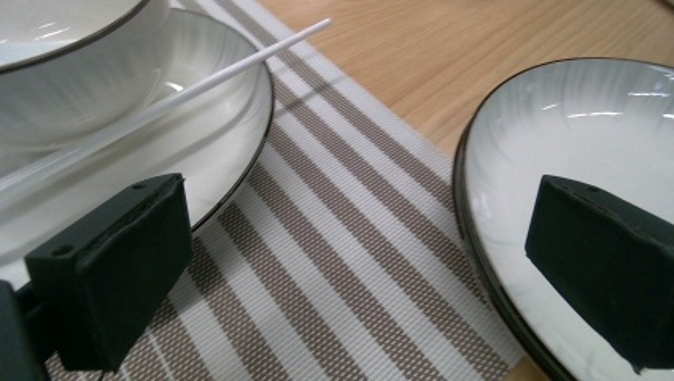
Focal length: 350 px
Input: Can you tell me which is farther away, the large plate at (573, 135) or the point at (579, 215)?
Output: the large plate at (573, 135)
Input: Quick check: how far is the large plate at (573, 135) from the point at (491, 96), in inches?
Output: Around 2.3in.
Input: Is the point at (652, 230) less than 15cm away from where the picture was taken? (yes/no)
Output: Yes
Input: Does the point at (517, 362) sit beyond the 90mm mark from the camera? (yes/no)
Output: Yes
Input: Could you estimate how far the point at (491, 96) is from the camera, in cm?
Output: I'd estimate 15.5cm.
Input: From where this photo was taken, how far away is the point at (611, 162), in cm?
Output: Somewhere near 17.0cm.
